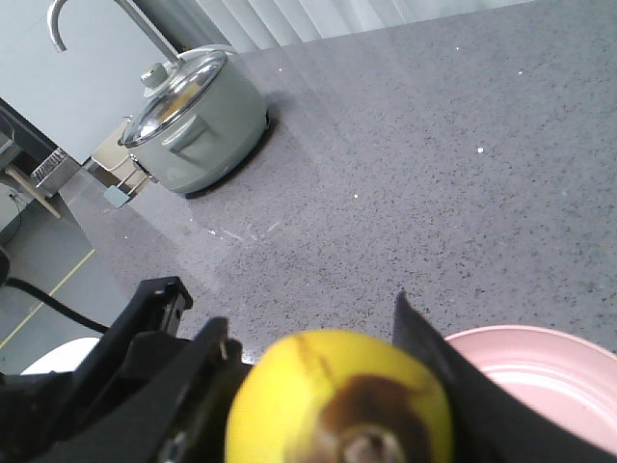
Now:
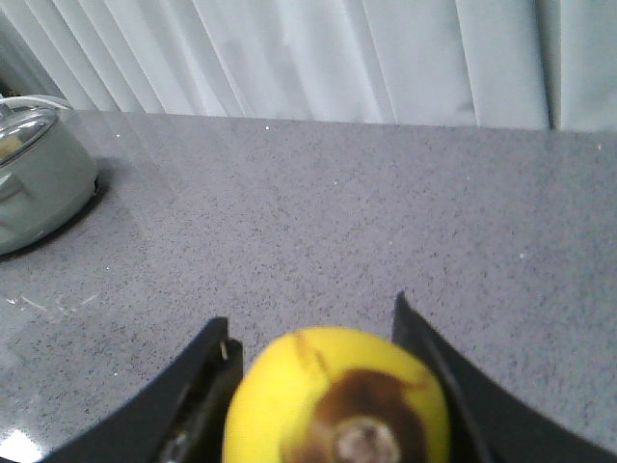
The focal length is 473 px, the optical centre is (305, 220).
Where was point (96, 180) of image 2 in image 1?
[267, 114]
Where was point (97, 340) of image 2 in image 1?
[287, 255]
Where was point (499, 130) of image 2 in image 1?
out of view
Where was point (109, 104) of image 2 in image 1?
[269, 41]
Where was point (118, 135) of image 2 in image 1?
[280, 69]
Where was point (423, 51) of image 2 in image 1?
out of view
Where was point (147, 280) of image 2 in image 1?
[324, 199]
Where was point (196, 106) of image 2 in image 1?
[351, 24]
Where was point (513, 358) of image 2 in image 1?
out of view
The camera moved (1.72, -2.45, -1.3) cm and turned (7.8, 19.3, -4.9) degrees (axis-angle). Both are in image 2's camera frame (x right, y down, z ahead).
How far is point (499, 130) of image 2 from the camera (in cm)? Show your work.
Match in image 1: out of view, so can't triangulate
Depth by eye ≈ 57.6 cm
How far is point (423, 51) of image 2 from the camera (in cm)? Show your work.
Match in image 1: out of view, so can't triangulate
Depth by eye ≈ 56.1 cm
